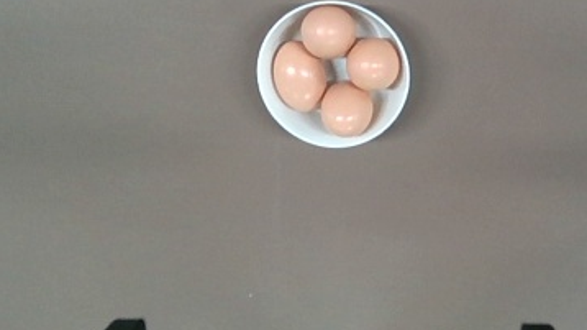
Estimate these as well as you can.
Q1. teleop here, will the orange-brown egg located at [346, 104] fit between the pads at 0.077 metres open?
A1. yes

Q2. Along the viewing direction, how far away is the orange-brown egg located at [346, 104], in meters? Use a full sentence.
A2. From the lens, the orange-brown egg located at [346, 104] is about 0.496 metres away.

